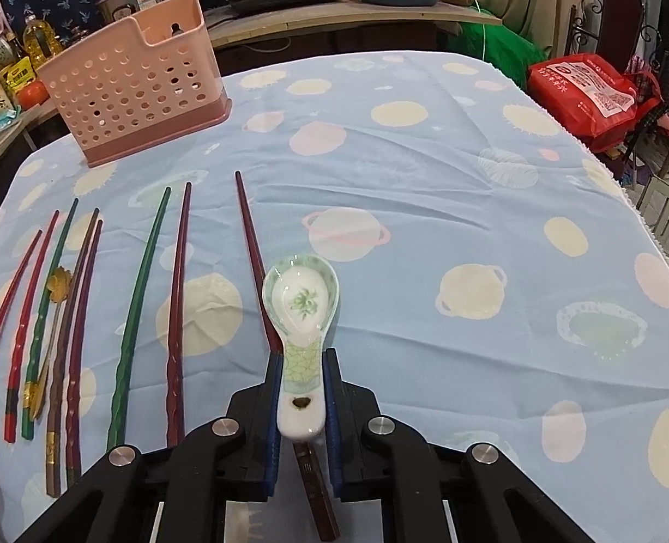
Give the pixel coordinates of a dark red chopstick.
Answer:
[254, 262]

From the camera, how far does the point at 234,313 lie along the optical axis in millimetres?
173

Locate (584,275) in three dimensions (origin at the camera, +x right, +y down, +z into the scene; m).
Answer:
(0.155, 0.001, 0.166)

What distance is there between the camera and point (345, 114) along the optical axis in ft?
0.953

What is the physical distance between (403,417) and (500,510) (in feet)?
0.290

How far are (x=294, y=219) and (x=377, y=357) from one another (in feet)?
0.339

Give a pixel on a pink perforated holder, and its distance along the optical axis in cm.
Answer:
(127,82), 24.9 cm

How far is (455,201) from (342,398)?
0.163 meters

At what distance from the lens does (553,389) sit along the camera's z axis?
5.15 inches

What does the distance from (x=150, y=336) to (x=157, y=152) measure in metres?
0.218

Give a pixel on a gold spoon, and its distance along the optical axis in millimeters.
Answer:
(58, 285), 191 millimeters

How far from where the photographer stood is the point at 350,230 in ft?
0.659

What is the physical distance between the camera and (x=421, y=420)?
132mm

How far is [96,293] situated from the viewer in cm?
19.2

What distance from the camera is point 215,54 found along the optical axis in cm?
58.4

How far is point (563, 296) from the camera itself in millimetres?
160

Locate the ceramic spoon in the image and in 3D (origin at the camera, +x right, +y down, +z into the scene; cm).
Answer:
(302,327), at (-1.4, 2.5, 14.9)

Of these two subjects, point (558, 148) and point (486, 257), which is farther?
point (558, 148)

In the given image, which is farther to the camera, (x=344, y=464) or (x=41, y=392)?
(x=41, y=392)

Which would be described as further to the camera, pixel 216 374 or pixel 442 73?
pixel 442 73

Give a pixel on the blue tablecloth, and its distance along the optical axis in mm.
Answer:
[465, 218], 199 mm

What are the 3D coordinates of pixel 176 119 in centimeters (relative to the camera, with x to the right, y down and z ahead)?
(-16.1, -16.1, 29.9)
